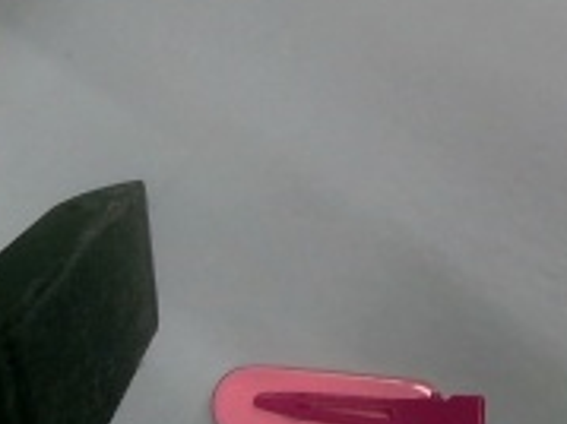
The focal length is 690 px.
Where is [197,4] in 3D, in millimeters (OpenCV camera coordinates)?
(-22, -55, 184)

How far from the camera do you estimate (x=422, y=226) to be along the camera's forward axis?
15.5 centimetres

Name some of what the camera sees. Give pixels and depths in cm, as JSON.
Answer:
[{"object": "clip", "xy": [346, 412], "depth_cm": 13.9}]

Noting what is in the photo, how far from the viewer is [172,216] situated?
162 mm

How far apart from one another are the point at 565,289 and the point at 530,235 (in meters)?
0.014

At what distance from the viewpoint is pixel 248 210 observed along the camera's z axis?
0.527 feet

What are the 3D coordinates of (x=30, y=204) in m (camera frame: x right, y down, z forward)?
(-0.057, -0.002, 0.166)

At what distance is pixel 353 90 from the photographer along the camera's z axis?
170mm

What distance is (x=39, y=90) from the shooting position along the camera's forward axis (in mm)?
178

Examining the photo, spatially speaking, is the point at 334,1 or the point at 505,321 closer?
the point at 505,321

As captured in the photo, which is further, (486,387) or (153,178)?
(153,178)

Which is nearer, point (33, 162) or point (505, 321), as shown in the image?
point (505, 321)

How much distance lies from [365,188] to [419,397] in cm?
4.9

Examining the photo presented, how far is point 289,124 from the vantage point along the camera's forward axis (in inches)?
6.61

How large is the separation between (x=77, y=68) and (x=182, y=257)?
0.195 ft

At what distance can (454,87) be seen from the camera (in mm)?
168

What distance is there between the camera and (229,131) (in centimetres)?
16.9

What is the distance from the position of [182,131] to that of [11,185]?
41 millimetres
